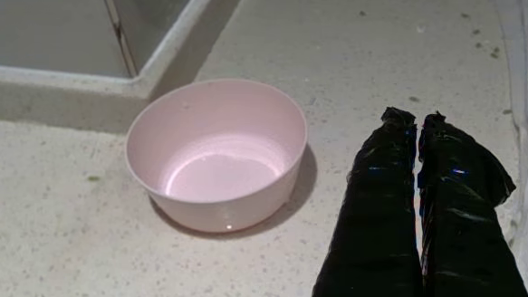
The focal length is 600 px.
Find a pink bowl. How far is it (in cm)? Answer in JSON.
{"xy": [218, 138], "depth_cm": 44.1}
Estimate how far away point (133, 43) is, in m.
0.42
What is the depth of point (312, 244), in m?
0.39
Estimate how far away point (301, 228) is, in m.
0.40
